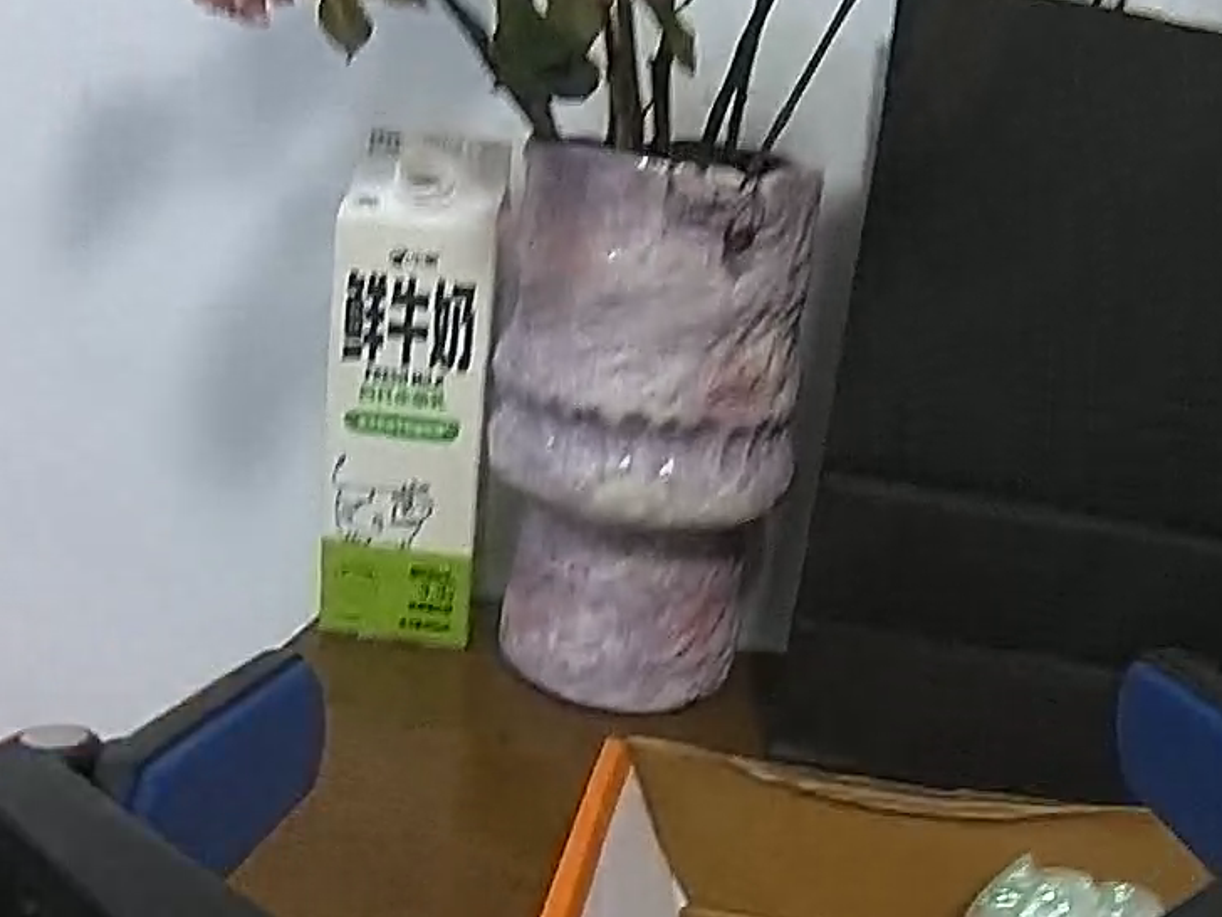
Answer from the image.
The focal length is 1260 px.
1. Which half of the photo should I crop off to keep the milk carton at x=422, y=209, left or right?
Right.
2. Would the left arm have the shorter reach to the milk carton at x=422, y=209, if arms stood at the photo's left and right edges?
Yes.
